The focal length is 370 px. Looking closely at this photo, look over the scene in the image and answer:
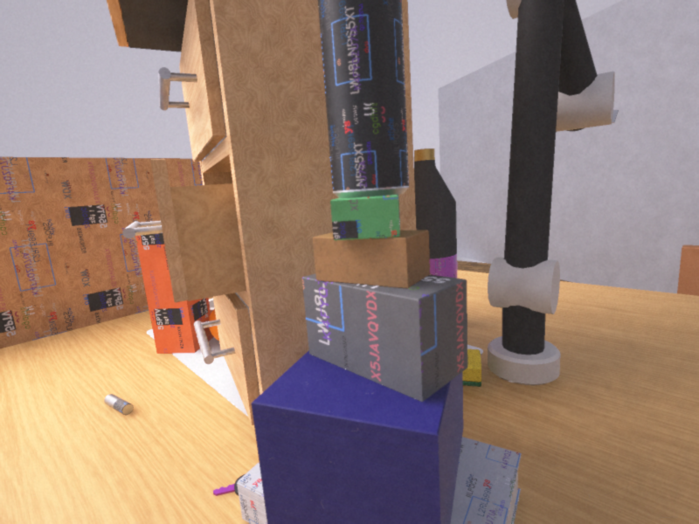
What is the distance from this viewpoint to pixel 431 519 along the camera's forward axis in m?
0.208

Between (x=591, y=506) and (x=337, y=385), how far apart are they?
0.778ft

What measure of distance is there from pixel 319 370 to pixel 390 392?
0.198 feet

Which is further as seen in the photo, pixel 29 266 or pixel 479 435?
pixel 29 266

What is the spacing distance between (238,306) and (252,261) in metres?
0.064

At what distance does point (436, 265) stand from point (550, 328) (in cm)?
27.7

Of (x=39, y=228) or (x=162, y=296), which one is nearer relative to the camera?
(x=162, y=296)

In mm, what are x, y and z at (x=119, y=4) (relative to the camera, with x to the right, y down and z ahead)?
(-244, -272, 394)

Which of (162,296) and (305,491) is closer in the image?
(305,491)

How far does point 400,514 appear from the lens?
215 mm

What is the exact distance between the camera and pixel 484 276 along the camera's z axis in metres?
1.034

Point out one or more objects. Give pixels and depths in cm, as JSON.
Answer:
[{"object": "box", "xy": [374, 259], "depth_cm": 24.4}, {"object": "battery", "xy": [119, 404], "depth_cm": 47.9}]

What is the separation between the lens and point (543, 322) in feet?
1.585

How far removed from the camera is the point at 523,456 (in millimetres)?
358

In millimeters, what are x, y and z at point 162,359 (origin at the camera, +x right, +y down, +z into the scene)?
(-320, 167, 639)

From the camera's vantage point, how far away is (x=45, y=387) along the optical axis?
0.569 meters

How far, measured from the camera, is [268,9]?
33.1 centimetres

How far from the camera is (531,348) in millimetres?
484
